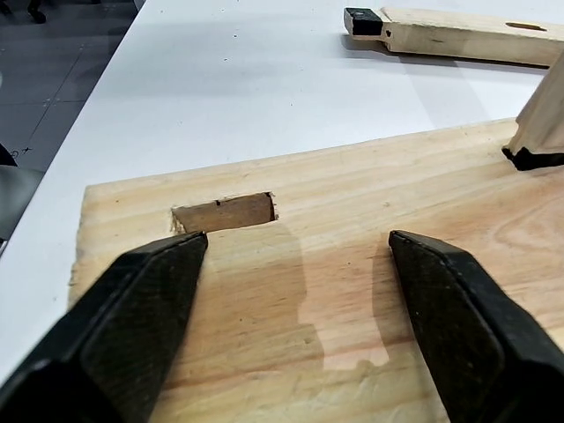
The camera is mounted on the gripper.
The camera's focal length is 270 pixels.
1. how far away is pixel (99, 101) from the camera in this shot
Measure in m. Roughly is fine.
Roughly 0.18 metres.
2. What's the distance to pixel (136, 199) from the camera position, in m? Roughly is fine.
Roughly 0.11 metres.
3. Guess how far pixel (126, 136) is from the lens. Measure in m. Roughly is fine.
Roughly 0.16 metres.
4. How far is pixel (461, 259) from me, looking through this camera, in m? Roughly is fine.
Roughly 0.07 metres.
5. Tell me how far it is between pixel (99, 101) and pixel (220, 118). Measure in m. Roughly is fine.
Roughly 0.09 metres.
6. Is pixel (507, 256) in front of pixel (220, 118), as seen from the camera? Answer yes or no.
Yes.
7. i need the depth for pixel (212, 270)
Measure in m. Roughly is fine.
Roughly 0.09 metres.
